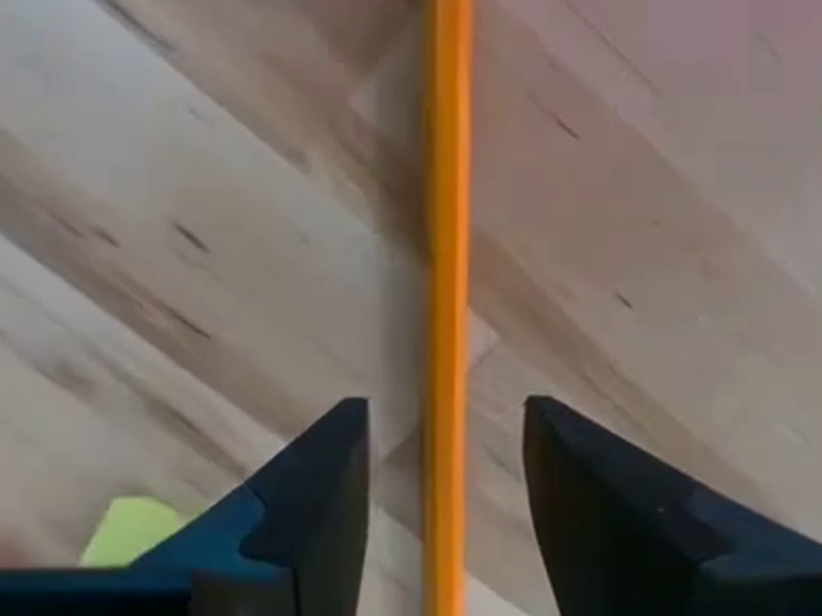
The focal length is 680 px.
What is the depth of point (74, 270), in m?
0.12
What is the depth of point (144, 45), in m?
0.11
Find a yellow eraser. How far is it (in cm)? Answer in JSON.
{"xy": [137, 528], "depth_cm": 13.7}
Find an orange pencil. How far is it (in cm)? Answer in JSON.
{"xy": [446, 244], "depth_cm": 12.0}
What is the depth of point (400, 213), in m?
0.12
